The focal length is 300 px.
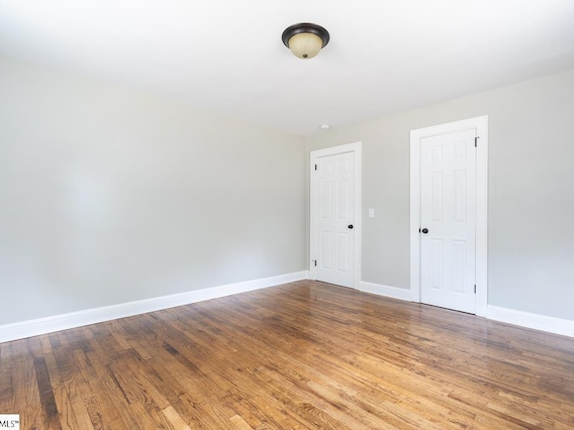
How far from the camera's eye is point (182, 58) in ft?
8.95

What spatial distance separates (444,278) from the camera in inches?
145

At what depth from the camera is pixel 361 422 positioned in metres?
1.67

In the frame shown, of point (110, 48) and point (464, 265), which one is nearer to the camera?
point (110, 48)

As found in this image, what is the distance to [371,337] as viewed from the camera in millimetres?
2810

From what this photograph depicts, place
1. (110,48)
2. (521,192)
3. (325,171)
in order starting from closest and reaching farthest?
(110,48) < (521,192) < (325,171)

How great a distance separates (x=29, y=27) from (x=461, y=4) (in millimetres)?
3145

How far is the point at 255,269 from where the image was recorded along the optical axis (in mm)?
4644

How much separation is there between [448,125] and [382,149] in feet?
2.99

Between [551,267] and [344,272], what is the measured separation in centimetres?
258

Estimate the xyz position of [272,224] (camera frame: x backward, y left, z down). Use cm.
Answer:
(-490, 23, 16)

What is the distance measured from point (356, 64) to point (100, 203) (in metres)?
2.98

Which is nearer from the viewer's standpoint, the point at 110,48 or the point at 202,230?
the point at 110,48

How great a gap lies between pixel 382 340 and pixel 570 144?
8.56 ft

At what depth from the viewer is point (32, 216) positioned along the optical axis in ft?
9.53

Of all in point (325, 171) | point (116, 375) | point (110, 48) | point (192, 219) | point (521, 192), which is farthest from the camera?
point (325, 171)

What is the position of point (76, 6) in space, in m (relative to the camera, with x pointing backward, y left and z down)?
(-2.08, 1.43, -1.42)

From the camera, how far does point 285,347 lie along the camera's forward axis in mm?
2616

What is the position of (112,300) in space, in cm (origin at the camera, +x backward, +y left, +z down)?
(-337, 192, 94)

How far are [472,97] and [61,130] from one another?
14.6 feet

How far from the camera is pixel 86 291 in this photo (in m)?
3.19

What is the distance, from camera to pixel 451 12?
204 cm
